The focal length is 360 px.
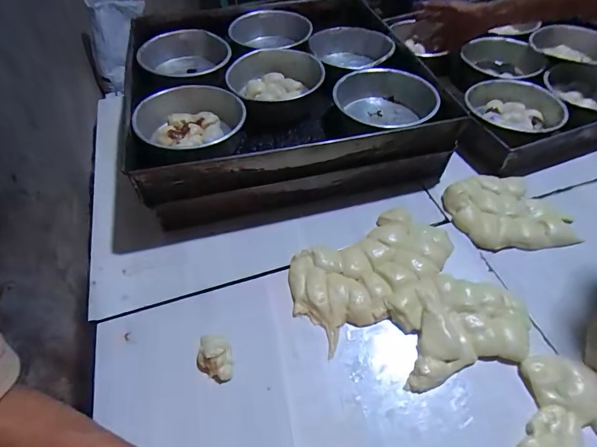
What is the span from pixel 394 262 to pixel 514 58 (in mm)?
655

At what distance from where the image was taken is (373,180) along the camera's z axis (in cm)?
55.1

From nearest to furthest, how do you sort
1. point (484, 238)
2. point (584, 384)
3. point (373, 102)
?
point (584, 384)
point (484, 238)
point (373, 102)

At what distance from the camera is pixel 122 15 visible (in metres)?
1.635

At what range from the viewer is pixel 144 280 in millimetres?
493

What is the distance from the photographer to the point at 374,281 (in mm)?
460

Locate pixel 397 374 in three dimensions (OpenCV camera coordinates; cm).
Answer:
(10.8, 16.5, 40.1)

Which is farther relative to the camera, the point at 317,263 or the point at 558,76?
the point at 558,76

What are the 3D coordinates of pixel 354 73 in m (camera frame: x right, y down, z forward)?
(0.092, -0.249, 0.595)

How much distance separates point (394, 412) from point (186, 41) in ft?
2.281

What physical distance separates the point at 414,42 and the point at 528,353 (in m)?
0.703

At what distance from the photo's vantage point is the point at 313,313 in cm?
43.5

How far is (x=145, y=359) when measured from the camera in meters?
0.474

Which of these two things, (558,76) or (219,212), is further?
(558,76)

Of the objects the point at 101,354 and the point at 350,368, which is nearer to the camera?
the point at 350,368

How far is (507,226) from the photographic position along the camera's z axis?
1.672 feet

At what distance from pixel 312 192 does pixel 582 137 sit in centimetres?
44.5

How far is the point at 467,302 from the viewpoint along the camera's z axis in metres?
0.429

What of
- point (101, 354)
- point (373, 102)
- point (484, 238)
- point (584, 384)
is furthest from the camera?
point (373, 102)

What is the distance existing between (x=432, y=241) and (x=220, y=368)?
30.9cm

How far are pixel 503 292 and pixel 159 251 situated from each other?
448 millimetres

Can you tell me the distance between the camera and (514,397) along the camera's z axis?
0.380 m

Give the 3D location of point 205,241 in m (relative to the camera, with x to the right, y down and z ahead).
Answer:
(-0.133, 0.025, 0.515)
